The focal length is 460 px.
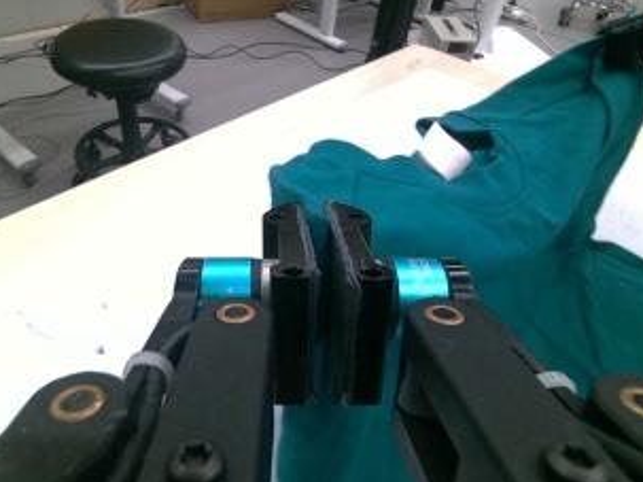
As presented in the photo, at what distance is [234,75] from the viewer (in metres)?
1.90

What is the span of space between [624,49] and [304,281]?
0.29m

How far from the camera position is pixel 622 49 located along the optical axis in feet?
0.92

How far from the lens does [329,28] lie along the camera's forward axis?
2.19m

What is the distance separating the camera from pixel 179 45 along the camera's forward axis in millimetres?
1044

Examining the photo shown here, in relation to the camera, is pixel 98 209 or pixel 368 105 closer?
pixel 98 209

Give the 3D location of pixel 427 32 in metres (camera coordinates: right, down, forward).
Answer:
(0.467, -0.931, 2.102)

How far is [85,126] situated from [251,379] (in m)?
1.70

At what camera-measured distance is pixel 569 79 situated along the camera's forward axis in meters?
0.29

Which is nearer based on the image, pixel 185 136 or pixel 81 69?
pixel 81 69

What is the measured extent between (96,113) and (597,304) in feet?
5.46

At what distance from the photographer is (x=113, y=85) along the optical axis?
37.69 inches

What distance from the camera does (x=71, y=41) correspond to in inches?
39.07

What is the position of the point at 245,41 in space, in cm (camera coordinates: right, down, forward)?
(-37.0, -96.1, 216.8)

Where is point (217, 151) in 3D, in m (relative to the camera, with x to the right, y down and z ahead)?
(-0.101, -0.086, 0.433)

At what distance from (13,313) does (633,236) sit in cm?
46.7

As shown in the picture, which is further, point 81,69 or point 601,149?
point 81,69

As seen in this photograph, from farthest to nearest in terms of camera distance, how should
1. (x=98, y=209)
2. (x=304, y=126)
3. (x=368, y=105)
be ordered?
(x=368, y=105), (x=304, y=126), (x=98, y=209)

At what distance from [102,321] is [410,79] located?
472 mm

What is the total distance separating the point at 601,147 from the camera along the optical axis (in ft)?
0.88

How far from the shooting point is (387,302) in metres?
0.08

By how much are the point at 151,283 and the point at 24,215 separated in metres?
0.14

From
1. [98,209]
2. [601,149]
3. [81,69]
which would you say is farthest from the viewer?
[81,69]
